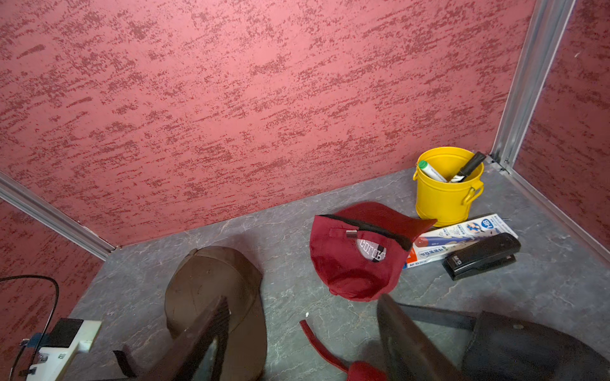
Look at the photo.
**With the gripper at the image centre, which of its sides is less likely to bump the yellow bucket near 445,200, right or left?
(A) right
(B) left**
(B) left

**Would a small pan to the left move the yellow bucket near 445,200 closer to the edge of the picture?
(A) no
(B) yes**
(B) yes

